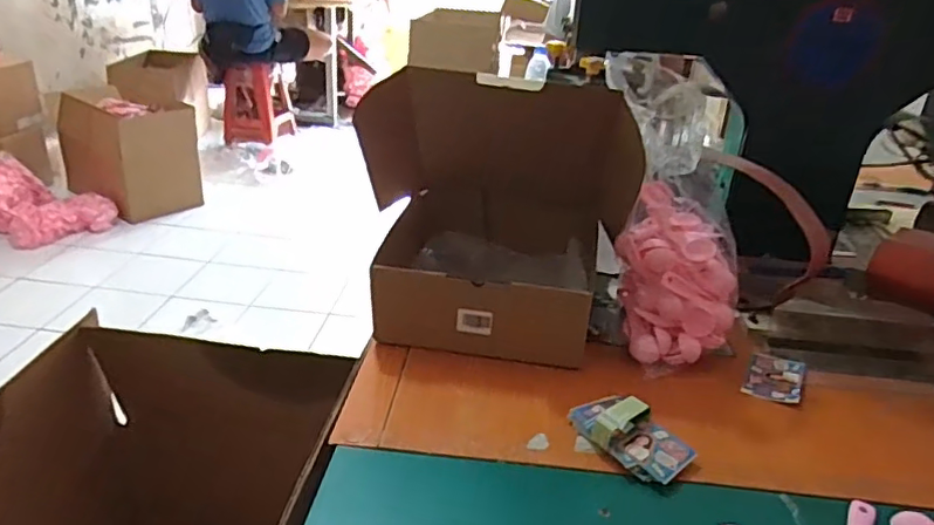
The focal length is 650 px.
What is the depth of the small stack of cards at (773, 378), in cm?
78.1
